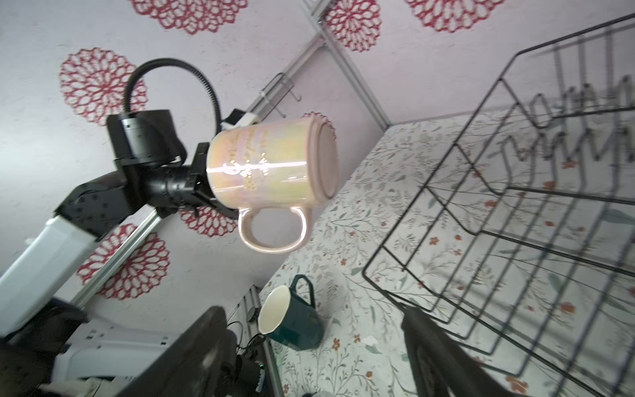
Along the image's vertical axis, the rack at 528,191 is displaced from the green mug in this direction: up.
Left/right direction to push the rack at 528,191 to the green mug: left.
